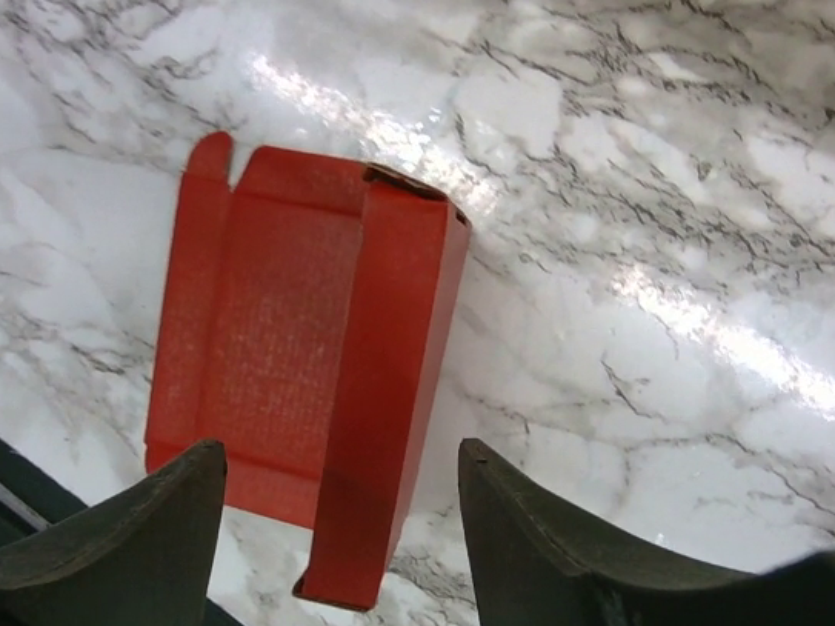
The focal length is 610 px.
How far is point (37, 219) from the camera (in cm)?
28.4
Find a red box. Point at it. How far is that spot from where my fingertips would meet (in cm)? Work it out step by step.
Where the fingertips would meet: pixel (339, 452), depth ≈ 14.9 cm
Red box: pixel (314, 277), depth ≈ 25.7 cm
Forward = object depth - fingertip depth = 25.7 - 14.9 = 10.8 cm
Right of the fingertips ≈ -1.5 cm
Down from the fingertips ≈ -6.0 cm
Total distance = √(forward² + right² + down²) = √(10.8² + (-1.5)² + (-6.0)²) = 12.4 cm
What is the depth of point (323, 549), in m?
0.181
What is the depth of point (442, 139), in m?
0.238
